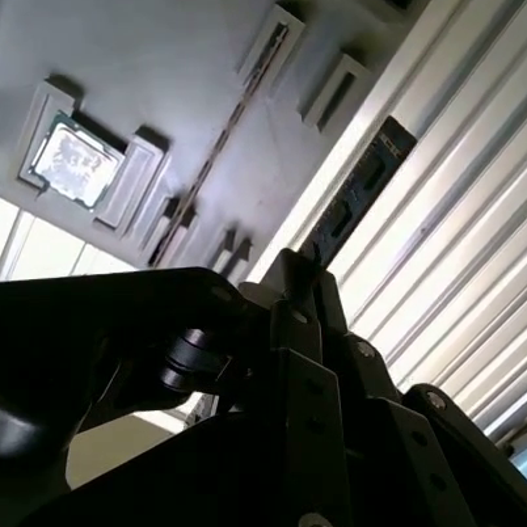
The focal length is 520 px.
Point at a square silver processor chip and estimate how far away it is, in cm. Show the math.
Position in the image: (78, 164)
Opposite edges: (43, 141), (107, 184)
Span in the image = sqrt((107 - 43)^2 + (184 - 141)^2) = 77 px
Real span ≈ 3.6 cm
Depth = focal length * real span / span in the image = 520 * 3.6 / 77 = 24.3 cm
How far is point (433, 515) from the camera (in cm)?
7.1
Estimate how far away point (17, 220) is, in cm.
29.3
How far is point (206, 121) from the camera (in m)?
0.26
